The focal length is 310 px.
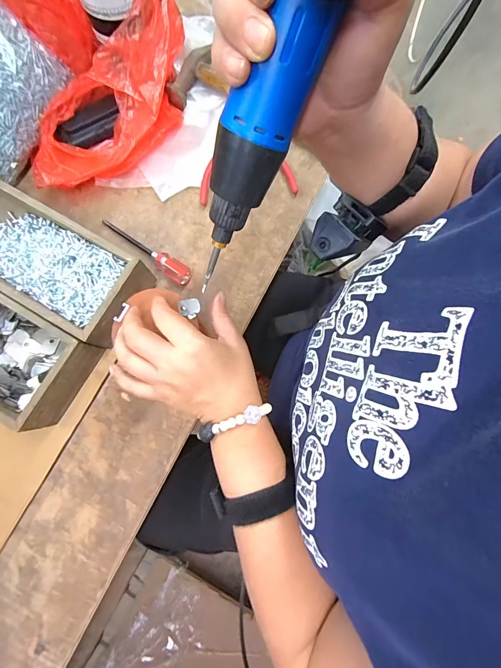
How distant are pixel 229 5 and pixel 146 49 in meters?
0.320

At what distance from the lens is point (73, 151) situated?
1.295ft

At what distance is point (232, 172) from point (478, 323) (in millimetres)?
138

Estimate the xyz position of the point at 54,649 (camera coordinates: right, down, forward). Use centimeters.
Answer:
(-19.9, 32.1, 31.9)

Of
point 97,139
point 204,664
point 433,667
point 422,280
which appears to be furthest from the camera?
point 204,664

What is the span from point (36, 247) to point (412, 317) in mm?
381

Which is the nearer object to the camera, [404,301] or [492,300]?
[492,300]

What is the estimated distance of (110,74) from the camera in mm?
366

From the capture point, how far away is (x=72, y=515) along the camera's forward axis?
347 mm

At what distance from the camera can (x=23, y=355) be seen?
33.3cm

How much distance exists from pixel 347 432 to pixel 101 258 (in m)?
0.297

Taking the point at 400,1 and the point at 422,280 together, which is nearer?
the point at 400,1

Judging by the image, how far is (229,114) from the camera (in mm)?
152

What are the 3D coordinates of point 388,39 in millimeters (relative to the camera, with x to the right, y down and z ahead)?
(59, -125, 134)

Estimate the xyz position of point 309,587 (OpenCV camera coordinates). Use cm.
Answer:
(4.0, 17.1, 21.2)

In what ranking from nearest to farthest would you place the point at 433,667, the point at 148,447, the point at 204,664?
the point at 433,667
the point at 148,447
the point at 204,664

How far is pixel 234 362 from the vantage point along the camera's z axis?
254 mm

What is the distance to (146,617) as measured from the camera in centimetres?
76.9

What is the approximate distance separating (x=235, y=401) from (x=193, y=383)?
3.5cm

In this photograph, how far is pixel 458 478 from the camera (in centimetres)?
11.9

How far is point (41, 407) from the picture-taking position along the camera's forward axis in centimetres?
30.8

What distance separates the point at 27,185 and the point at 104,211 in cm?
11.2

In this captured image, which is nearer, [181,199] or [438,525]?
[438,525]
